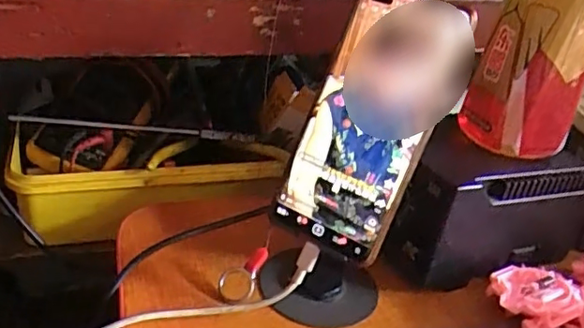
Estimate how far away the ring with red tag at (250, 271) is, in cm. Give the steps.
Endpoints: (217, 291), (269, 254)
Physical size ≈ 4.4 cm
Apparent size = √((269 - 217)² + (291 - 254)²) = 64 px
Focal length ≈ 590 px
Depth = focal length × physical size / apparent size = 590 × 4.4 / 64 = 40.6 cm
